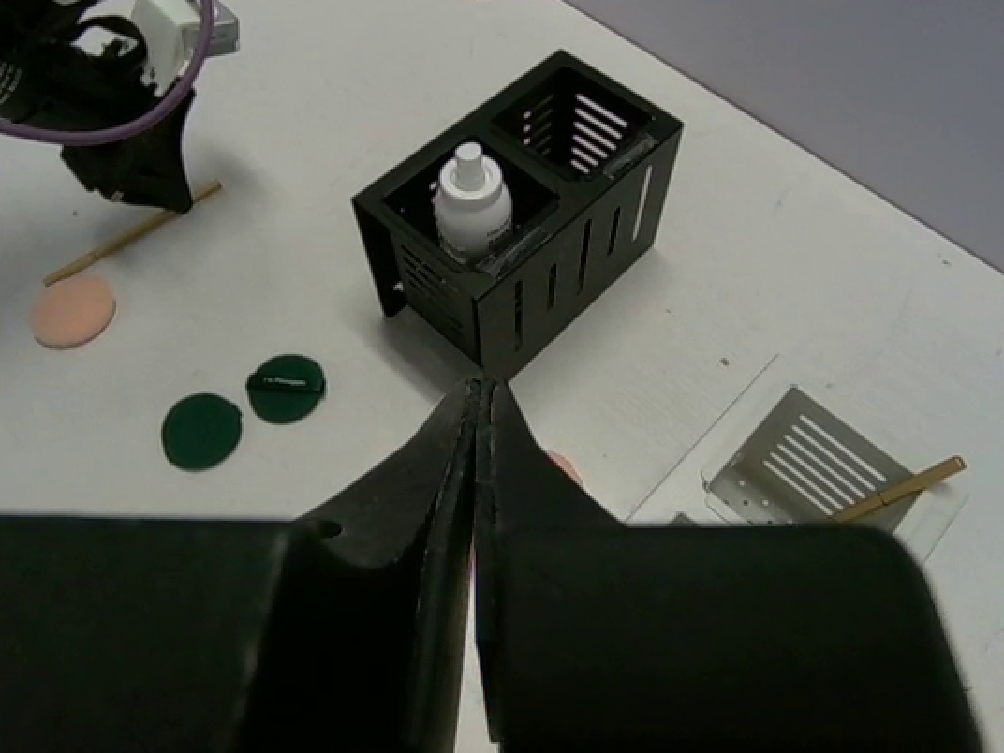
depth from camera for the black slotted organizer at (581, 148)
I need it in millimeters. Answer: 546 mm.
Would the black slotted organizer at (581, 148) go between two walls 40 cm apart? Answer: Yep.
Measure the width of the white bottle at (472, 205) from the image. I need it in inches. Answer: 1.6 in.
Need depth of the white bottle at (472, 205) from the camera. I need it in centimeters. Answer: 40.0 cm.
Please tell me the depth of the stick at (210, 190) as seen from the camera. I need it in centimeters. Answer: 61.2 cm.
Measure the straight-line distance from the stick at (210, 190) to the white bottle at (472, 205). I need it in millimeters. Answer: 317 mm.
